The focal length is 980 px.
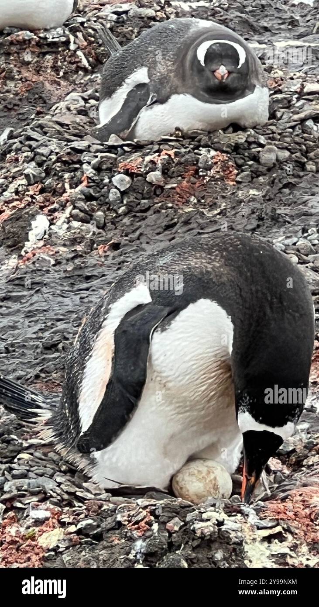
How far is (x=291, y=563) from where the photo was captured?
2945 mm

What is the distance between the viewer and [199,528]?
2975 mm

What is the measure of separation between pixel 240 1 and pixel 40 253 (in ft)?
14.0

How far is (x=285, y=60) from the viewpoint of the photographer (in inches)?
300

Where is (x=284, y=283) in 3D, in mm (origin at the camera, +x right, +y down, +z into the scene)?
(397, -64, 3104)

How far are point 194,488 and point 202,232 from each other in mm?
2350

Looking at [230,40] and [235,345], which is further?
[230,40]

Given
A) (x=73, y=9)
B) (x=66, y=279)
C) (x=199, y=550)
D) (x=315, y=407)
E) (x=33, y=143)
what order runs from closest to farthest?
1. (x=199, y=550)
2. (x=315, y=407)
3. (x=66, y=279)
4. (x=33, y=143)
5. (x=73, y=9)

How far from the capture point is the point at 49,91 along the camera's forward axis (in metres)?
7.44

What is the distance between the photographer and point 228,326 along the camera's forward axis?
3.13 meters

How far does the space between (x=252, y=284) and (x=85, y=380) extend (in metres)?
0.72

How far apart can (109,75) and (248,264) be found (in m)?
3.93

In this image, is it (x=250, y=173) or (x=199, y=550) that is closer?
(x=199, y=550)

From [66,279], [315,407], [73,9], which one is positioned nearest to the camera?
[315,407]

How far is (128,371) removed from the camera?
3.27 m

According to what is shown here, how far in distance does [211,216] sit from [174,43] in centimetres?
156

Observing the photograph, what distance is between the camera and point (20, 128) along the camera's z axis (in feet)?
22.4

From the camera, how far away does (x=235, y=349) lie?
3.10 metres

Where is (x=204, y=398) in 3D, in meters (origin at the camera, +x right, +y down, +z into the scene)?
(0.15, 0.32, 3.31)

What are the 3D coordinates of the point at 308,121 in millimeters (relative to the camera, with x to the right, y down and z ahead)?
(978, -1195, 6434)

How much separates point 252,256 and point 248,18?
5713 millimetres

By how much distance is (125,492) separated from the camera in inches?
135
